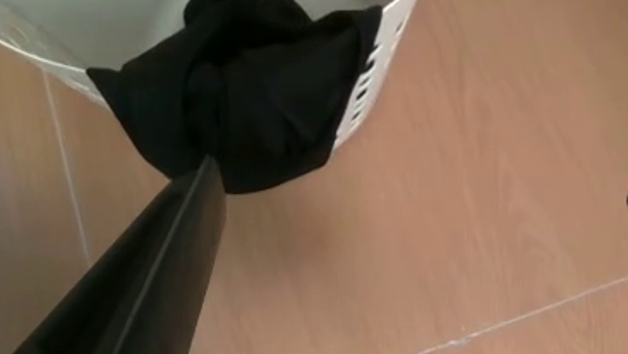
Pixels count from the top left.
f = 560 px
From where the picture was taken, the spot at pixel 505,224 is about 0.658 meters away.
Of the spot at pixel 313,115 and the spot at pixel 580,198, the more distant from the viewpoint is the spot at pixel 580,198.
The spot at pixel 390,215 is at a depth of 0.677 meters.
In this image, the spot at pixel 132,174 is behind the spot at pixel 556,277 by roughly 0.098 meters.
